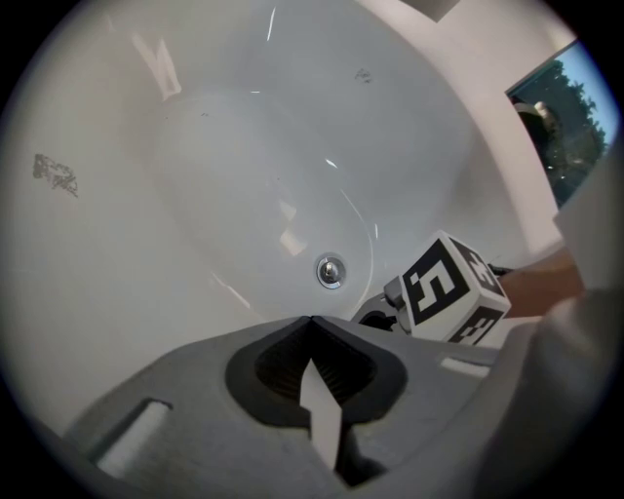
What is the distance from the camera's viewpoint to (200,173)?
10.18 inches

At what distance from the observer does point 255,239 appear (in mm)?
284

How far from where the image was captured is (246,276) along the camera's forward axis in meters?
0.267

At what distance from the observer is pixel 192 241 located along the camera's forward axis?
0.244 m

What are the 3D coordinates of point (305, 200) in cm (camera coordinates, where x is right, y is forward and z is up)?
(-1.4, 32.1, 10.8)

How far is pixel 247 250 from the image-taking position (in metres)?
0.275

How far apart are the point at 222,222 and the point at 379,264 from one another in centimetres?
35.5

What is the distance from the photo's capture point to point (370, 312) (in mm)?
184

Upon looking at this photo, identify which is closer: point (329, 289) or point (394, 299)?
point (394, 299)

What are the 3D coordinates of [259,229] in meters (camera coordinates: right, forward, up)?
(-0.106, 0.289, 0.038)

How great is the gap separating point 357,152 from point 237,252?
1.161 ft

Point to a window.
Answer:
(550, 117)

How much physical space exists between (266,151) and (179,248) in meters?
0.286

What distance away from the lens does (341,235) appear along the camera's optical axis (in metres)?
0.330

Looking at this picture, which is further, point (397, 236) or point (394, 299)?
point (397, 236)

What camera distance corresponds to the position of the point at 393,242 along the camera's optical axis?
32.1 cm

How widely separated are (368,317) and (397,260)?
18.7 cm
